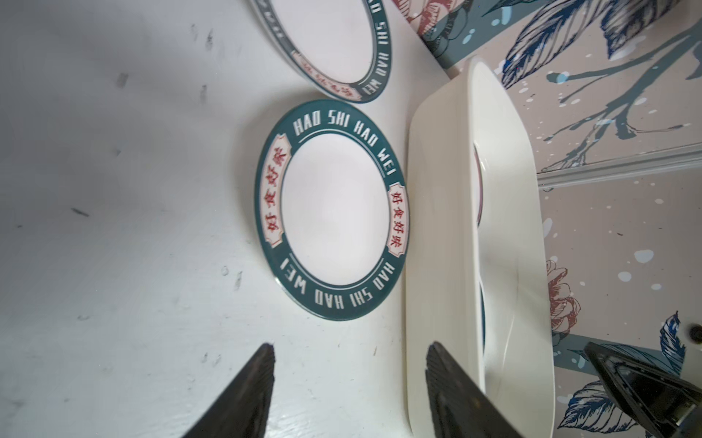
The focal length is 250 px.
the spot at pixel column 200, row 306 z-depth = 14.9 cm.
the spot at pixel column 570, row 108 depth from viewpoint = 53.0 cm.
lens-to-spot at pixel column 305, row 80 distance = 22.0 cm.
